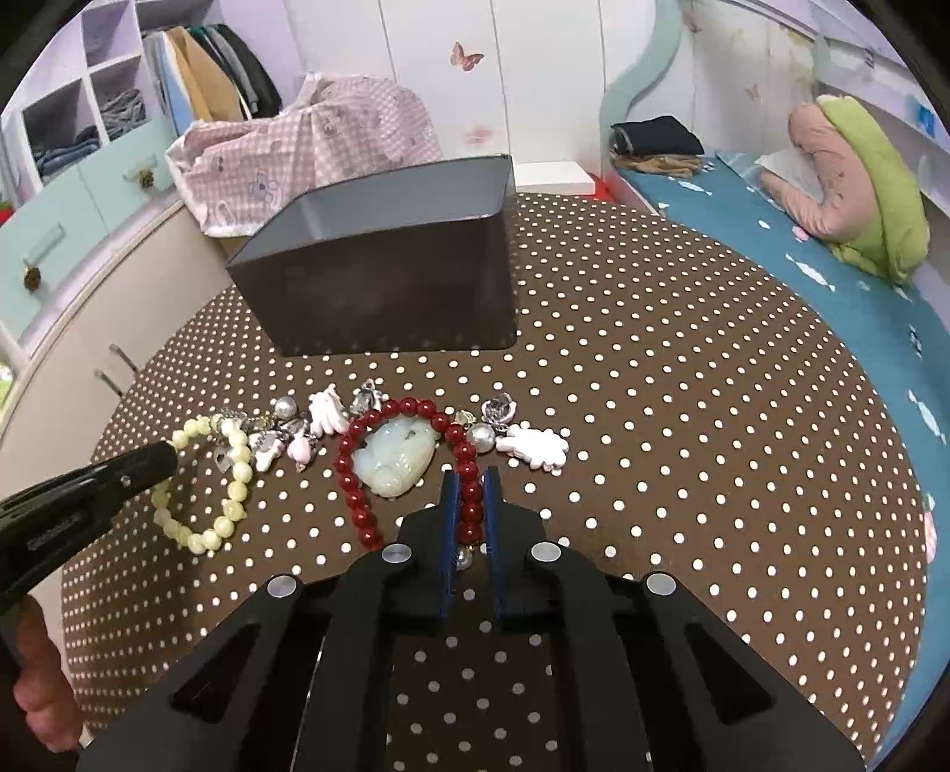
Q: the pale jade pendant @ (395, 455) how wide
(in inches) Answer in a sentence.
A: The span of the pale jade pendant @ (395, 455) from edge to edge is 1.4 inches.
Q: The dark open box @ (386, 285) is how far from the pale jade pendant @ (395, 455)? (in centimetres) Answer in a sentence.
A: Taking depth into account, the pale jade pendant @ (395, 455) and the dark open box @ (386, 285) are 7.3 centimetres apart.
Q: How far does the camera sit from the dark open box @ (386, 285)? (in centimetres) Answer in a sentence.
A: Relative to the camera, the dark open box @ (386, 285) sits at a depth of 15.3 centimetres.
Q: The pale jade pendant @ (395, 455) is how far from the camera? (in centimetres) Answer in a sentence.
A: From the lens, the pale jade pendant @ (395, 455) is about 13.7 centimetres away.
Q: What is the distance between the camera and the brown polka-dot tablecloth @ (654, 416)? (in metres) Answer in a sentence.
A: From the viewpoint of this photo, the brown polka-dot tablecloth @ (654, 416) is 0.138 metres away.
